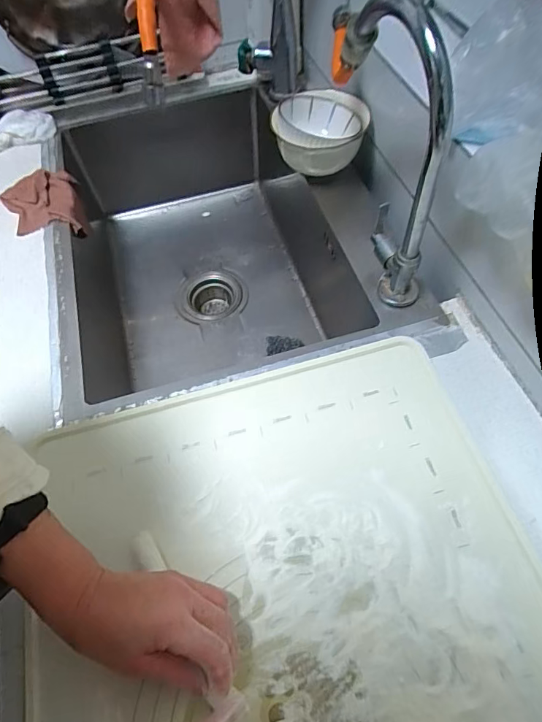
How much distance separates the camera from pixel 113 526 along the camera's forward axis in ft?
1.375

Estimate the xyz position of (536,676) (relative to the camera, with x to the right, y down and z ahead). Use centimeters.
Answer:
(20.7, 24.7, 35.4)

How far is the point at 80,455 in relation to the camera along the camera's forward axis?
0.458 m

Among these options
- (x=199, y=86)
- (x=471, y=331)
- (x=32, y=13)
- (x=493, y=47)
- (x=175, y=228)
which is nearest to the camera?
(x=493, y=47)

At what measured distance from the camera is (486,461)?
0.446 metres

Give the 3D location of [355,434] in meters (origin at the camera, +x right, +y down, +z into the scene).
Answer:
(0.087, 0.077, 0.470)

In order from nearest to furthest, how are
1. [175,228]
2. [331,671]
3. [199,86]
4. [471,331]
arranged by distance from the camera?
[331,671], [471,331], [199,86], [175,228]

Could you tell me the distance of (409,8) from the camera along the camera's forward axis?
38.3 cm

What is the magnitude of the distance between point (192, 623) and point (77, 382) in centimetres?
31.2

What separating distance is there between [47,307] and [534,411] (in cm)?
57.9

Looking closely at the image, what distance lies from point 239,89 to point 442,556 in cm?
82.1

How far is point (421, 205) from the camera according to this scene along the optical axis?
0.433 metres

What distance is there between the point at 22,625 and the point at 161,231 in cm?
71.3

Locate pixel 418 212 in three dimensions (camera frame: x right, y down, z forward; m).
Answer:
(0.141, -0.142, 0.440)

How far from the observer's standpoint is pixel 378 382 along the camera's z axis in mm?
495

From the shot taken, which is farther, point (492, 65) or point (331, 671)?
point (492, 65)

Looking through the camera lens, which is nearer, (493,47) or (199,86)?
(493,47)

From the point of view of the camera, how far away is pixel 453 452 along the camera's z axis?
17.73 inches

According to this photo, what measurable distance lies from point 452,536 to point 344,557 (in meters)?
0.100

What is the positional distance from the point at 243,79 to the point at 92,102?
26.6 cm

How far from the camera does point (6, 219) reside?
66.8cm

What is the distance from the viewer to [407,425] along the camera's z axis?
470mm

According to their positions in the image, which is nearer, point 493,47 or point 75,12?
point 493,47
